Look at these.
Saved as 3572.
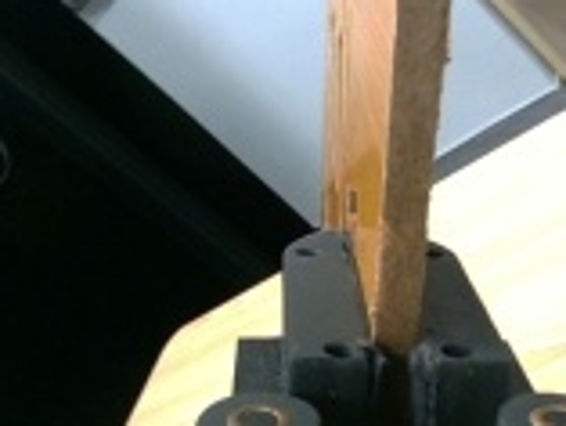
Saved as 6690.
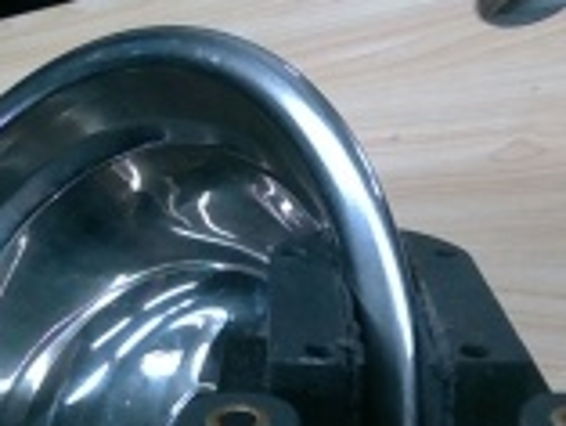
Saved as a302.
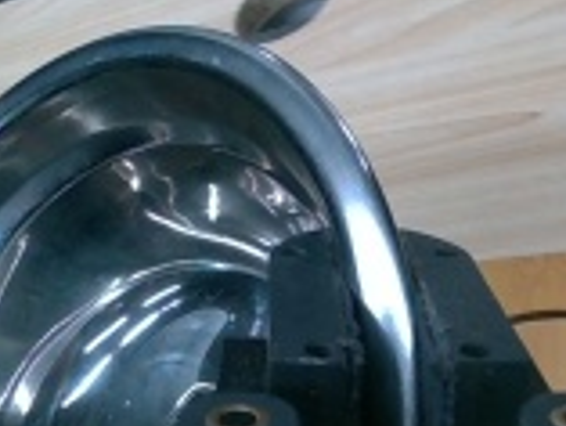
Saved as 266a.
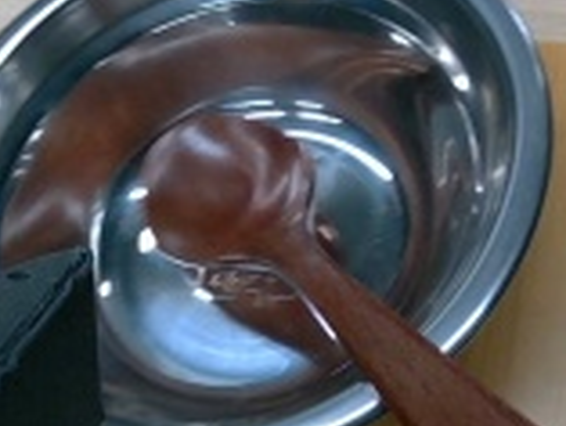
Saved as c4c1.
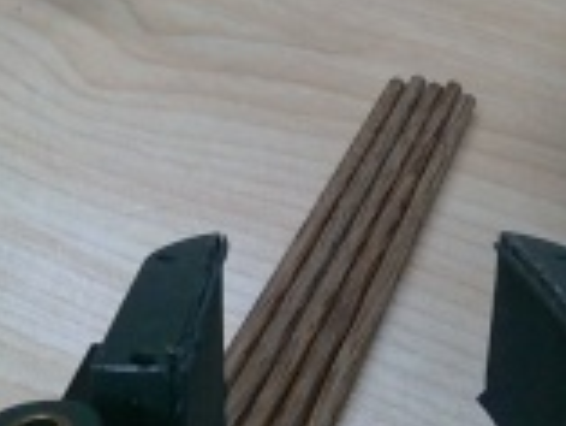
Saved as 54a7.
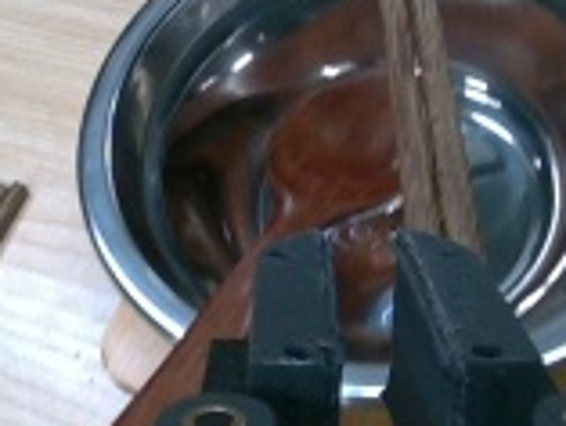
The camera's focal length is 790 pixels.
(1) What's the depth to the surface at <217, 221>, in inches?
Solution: 7.6 inches.
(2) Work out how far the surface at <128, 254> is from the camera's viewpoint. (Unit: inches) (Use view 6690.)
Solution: 7.2 inches.
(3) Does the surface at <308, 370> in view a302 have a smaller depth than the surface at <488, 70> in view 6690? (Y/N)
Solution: Y.
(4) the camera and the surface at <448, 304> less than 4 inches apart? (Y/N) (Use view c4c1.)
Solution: N.
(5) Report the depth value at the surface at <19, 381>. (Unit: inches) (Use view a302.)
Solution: 7.2 inches.
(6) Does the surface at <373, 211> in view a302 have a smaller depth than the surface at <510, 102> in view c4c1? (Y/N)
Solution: Y.
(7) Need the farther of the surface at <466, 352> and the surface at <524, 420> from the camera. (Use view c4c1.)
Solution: The surface at <466, 352>.
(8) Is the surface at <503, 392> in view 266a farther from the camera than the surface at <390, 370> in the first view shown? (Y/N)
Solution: Y.
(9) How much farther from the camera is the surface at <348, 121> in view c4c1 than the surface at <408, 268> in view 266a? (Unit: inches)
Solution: 1.6 inches.
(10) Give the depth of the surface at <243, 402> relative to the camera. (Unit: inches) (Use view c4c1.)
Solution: 6.6 inches.
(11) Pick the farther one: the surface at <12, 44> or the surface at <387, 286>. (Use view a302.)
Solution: The surface at <12, 44>.
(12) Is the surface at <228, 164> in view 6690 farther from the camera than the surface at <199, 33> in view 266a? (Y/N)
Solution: N.
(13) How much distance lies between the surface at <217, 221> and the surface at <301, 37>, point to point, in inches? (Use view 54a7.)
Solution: 2.3 inches.
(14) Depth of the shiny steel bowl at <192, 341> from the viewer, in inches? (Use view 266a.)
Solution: 7.1 inches.
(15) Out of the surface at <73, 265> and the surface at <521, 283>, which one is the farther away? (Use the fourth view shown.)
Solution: The surface at <521, 283>.
